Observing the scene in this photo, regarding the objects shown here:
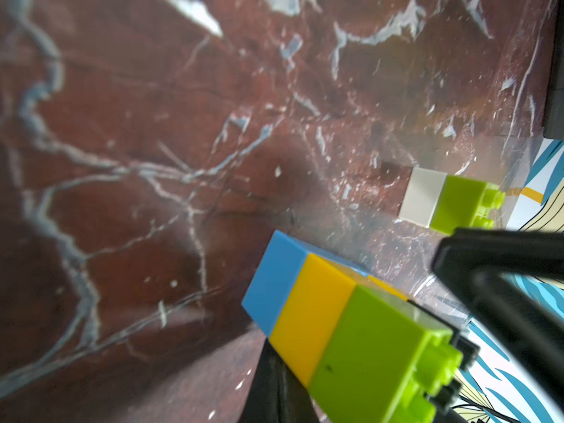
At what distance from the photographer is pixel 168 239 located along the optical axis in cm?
6.8

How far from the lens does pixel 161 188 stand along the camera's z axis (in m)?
0.063

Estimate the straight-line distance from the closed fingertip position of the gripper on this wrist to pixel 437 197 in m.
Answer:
0.121

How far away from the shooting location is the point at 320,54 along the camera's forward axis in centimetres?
8.3

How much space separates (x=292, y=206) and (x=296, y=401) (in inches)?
2.33

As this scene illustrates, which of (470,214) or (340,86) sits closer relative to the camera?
(340,86)

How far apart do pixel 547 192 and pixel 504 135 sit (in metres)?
0.352

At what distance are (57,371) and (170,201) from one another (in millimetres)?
51

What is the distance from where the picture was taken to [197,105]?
0.206 ft

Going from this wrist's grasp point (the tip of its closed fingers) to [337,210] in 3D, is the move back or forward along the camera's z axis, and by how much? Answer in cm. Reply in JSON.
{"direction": "forward", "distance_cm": 2.0}

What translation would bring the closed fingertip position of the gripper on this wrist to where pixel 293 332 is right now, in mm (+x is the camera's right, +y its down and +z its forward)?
(6, -14, -20)

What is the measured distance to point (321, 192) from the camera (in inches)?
4.13

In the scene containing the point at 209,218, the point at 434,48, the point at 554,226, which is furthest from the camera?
the point at 554,226

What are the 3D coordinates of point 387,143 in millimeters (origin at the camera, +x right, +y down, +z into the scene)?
(56, -34, 126)

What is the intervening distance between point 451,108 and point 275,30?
14.9cm

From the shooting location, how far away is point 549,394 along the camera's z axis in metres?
0.077

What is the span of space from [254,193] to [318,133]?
1.36 inches

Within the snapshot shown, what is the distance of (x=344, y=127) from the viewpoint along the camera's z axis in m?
0.102

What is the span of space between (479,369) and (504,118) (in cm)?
59.8

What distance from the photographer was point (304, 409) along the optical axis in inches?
2.38

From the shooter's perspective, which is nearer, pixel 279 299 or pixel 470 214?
pixel 279 299

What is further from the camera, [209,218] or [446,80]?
[446,80]

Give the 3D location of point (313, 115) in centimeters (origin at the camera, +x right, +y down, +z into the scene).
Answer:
(1.2, -3.4, 8.9)

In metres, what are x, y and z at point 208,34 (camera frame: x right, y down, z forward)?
(-0.019, -0.042, 0.060)

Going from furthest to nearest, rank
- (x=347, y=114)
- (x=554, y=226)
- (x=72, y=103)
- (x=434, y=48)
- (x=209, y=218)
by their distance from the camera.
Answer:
(x=554, y=226) → (x=434, y=48) → (x=347, y=114) → (x=209, y=218) → (x=72, y=103)

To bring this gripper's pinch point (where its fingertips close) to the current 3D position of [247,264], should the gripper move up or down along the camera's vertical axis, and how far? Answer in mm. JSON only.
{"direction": "up", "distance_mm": 31}

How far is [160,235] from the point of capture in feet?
0.219
